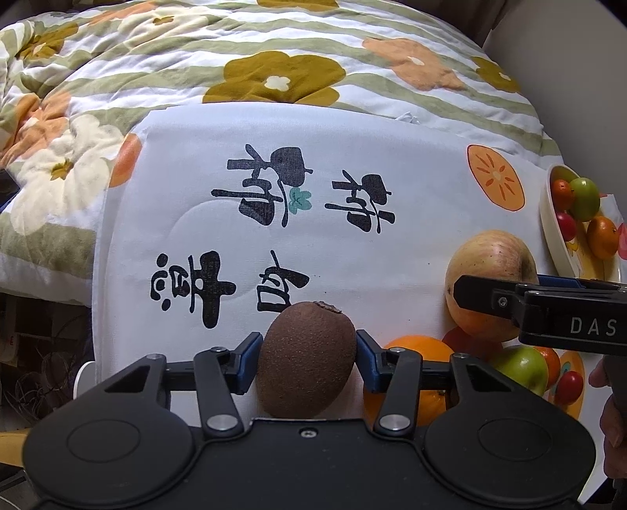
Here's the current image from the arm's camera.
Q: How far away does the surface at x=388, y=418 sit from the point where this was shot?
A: Roughly 0.063 metres
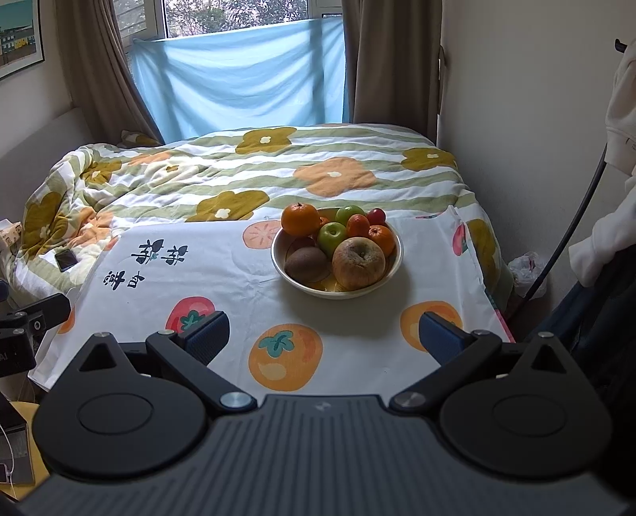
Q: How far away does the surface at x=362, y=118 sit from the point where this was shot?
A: Roughly 1.535 metres
